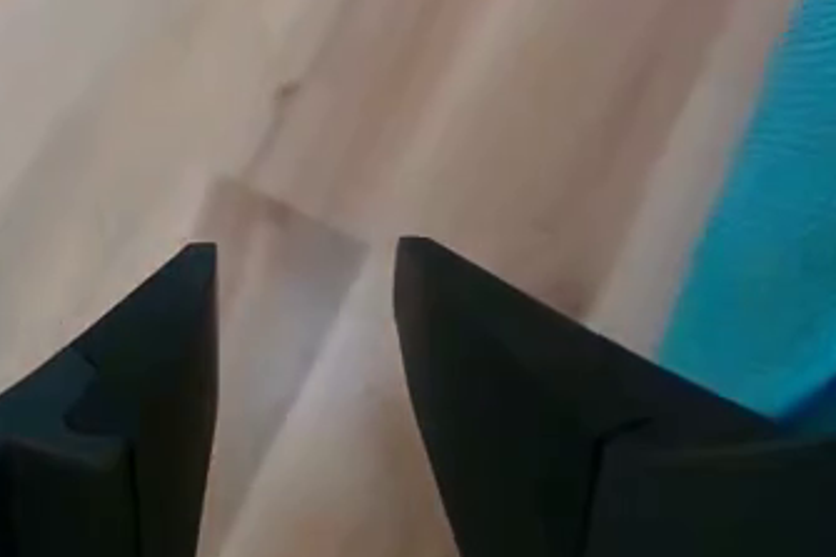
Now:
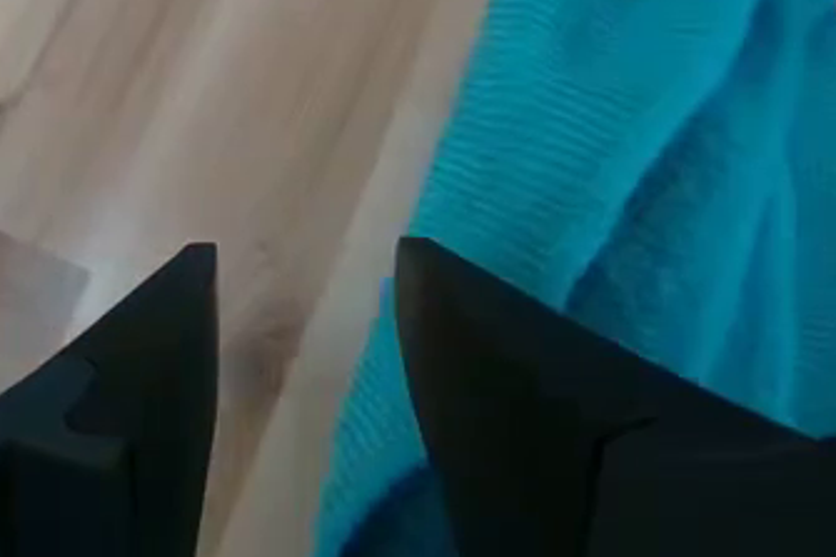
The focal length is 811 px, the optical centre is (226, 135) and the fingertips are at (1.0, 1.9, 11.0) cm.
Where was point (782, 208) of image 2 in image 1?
out of view
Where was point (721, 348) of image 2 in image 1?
out of view
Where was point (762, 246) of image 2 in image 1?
out of view
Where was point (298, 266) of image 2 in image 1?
[582, 248]
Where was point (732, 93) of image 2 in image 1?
out of view
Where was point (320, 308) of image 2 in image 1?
[609, 288]
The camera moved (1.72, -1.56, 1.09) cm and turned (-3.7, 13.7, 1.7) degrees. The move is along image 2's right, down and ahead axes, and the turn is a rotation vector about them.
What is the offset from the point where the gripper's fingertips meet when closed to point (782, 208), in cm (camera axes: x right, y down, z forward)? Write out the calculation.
Same point in image 1: out of view, so can't triangulate
Depth by eye ≈ 14.1 cm
Right of the camera = (x − centre x) × depth / focal length = (782 − 226) × 14.1 / 811 = 9.7 cm
Down from the camera = (y − centre y) × depth / focal length = (208 − 135) × 14.1 / 811 = 1.3 cm
From the fingertips = (right, down, depth) − fingertips = (9.7, 1.3, 14.1) − (1.0, 1.9, 11.0) = (8.7, -0.6, 3.1) cm
Is that point where the fingertips would close? no
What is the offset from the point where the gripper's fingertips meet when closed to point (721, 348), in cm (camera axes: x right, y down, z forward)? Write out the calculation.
Same point in image 1: out of view, so can't triangulate
Depth by eye ≈ 13.4 cm
Right of the camera = (x − centre x) × depth / focal length = (721 − 226) × 13.4 / 811 = 8.2 cm
Down from the camera = (y − centre y) × depth / focal length = (348 − 135) × 13.4 / 811 = 3.5 cm
From the fingertips = (right, down, depth) − fingertips = (8.2, 3.5, 13.4) − (1.0, 1.9, 11.0) = (7.2, 1.6, 2.4) cm
Is that point where the fingertips would close? no
